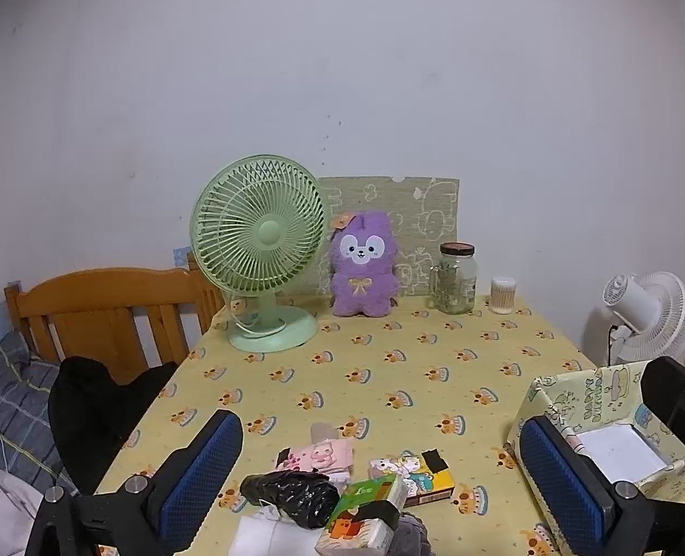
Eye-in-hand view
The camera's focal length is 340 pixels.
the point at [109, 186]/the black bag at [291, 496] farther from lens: the point at [109, 186]
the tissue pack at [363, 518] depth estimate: 7.4 inches
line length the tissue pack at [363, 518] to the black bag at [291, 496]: 3.1 inches
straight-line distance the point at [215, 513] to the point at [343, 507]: 5.6 inches
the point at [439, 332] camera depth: 23.4 inches
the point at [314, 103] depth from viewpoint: 26.4 inches
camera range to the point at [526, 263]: 29.8 inches
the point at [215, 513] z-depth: 9.9 inches
